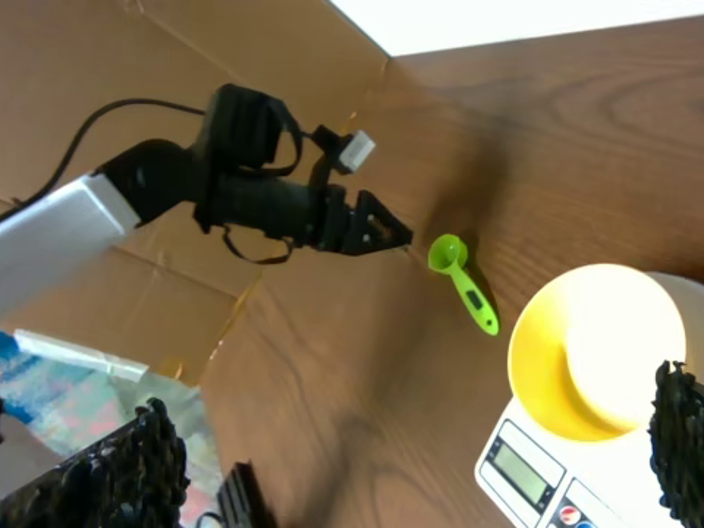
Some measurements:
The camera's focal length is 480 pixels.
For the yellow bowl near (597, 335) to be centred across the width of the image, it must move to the left.
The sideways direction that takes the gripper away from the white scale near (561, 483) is left.
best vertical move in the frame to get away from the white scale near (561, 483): up
